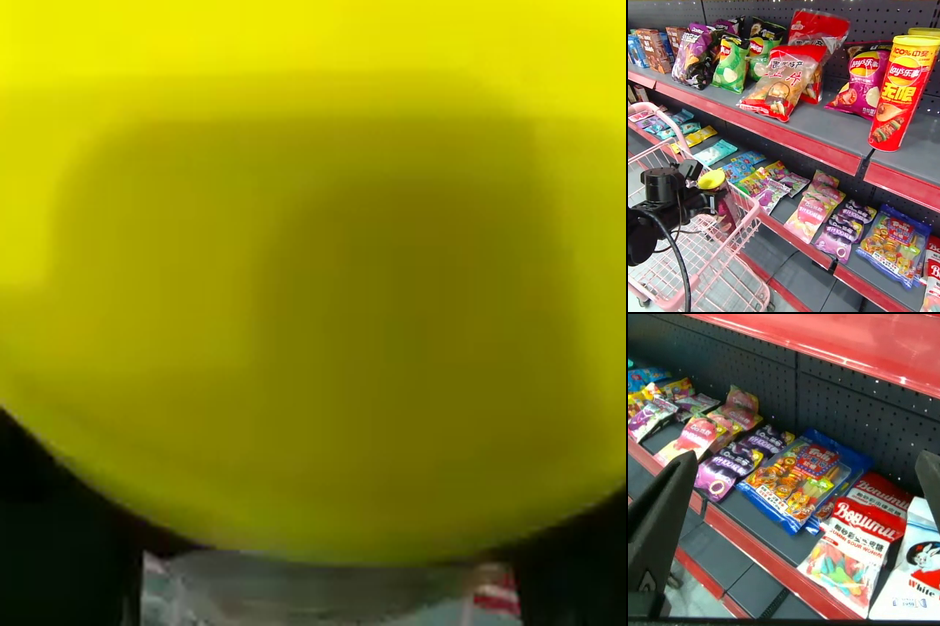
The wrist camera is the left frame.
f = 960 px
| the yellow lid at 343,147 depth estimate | 7.4 cm |
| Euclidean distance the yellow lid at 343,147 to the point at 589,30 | 2.2 cm |
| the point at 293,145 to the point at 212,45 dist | 1.1 cm |
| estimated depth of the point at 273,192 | 7.2 cm |
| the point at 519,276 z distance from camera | 7.1 cm |
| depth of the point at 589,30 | 7.6 cm |
